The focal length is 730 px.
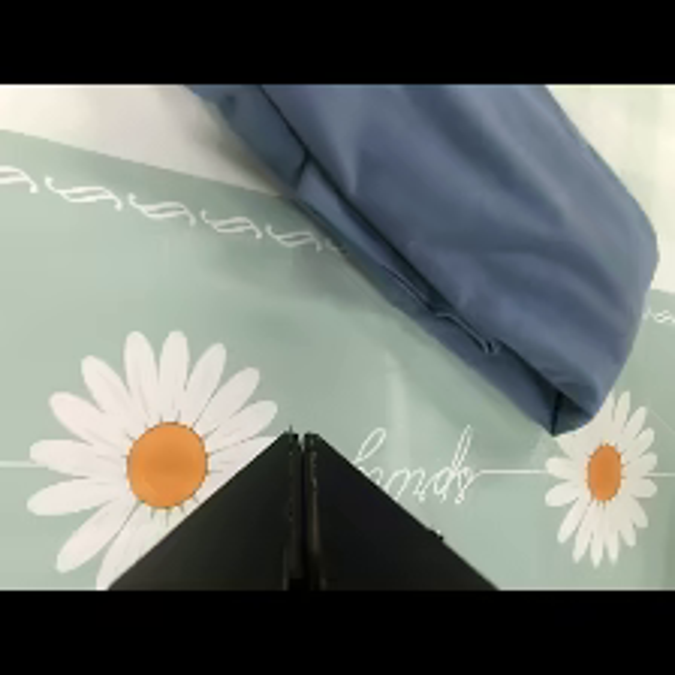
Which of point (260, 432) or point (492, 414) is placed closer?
point (260, 432)

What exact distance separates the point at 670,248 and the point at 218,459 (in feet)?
1.255

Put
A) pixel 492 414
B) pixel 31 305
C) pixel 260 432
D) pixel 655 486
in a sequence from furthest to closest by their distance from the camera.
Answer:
pixel 655 486, pixel 492 414, pixel 260 432, pixel 31 305

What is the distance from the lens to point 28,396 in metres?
0.292

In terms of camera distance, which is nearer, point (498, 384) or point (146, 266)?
point (146, 266)

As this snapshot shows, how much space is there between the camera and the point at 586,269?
37.4 cm

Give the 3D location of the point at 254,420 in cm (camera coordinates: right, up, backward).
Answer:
(-2.9, -3.4, -34.7)

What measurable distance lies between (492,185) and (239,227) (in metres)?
0.123

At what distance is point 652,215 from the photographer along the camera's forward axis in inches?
20.37

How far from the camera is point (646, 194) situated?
1.684 ft

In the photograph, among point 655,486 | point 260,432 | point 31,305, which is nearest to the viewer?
point 31,305

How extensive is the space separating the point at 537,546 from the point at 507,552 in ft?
0.088

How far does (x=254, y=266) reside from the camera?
1.139ft

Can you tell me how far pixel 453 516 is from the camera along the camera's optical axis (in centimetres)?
41.4

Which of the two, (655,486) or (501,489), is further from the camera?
(655,486)

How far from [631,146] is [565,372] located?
0.671 ft

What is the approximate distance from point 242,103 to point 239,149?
0.068ft

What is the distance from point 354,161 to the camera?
33.4cm

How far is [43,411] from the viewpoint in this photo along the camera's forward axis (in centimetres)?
29.5

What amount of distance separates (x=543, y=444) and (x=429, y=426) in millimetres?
96

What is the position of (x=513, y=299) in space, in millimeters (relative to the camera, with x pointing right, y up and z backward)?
(104, 26, -378)

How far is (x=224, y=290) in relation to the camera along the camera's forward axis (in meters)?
0.339

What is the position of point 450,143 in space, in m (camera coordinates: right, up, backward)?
(0.063, 0.096, -0.337)
